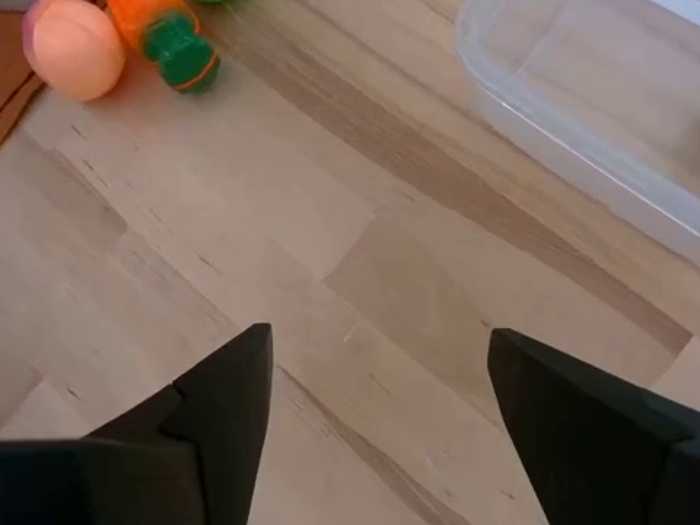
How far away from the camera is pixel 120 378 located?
0.810ft

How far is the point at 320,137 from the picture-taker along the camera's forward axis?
258 millimetres

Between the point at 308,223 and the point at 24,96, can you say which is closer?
the point at 308,223

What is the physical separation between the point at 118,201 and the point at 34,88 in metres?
0.094

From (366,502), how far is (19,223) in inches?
9.76

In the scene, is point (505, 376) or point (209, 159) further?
point (209, 159)

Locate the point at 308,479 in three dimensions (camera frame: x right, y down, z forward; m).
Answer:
(-0.021, 0.107, 0.230)

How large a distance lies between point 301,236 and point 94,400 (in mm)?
142

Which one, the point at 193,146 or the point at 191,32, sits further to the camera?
the point at 193,146

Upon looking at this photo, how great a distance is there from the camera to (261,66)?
26.8cm

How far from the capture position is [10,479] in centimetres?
3.4

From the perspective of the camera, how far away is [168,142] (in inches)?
10.47

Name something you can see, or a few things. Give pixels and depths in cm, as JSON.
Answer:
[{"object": "peach-coloured toy ball", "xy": [72, 50], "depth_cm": 23.6}]

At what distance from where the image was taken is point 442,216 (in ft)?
0.803

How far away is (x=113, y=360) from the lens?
0.816ft

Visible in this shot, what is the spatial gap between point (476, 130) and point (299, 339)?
14.2 cm

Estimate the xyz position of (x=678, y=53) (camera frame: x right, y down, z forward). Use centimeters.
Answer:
(16.8, -10.7, 24.7)

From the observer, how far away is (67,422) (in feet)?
0.807
